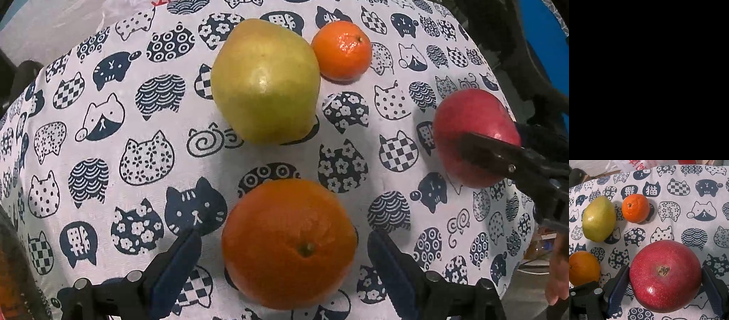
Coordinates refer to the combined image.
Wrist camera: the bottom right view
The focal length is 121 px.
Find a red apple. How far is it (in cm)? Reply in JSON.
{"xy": [665, 276], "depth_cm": 8.6}
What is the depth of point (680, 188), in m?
0.200
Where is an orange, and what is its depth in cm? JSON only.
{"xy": [583, 268], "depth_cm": 14.8}
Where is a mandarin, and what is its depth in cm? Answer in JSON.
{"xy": [636, 208], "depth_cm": 17.2}
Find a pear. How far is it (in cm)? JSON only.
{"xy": [599, 219], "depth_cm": 16.8}
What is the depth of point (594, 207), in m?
0.170
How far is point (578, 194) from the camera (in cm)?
25.6
